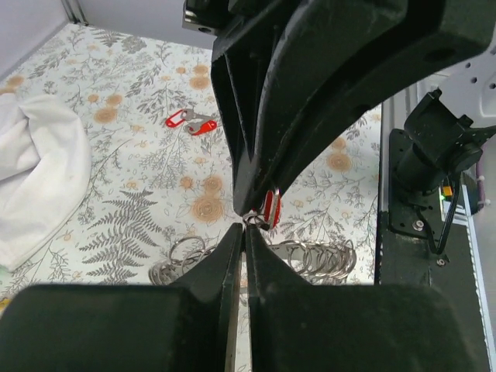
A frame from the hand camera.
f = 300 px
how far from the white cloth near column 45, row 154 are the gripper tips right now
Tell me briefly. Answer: I'd put it at 418 mm.
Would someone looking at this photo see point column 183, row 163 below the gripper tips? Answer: No.
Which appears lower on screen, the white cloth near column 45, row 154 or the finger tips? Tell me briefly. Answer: The finger tips are lower in the photo.
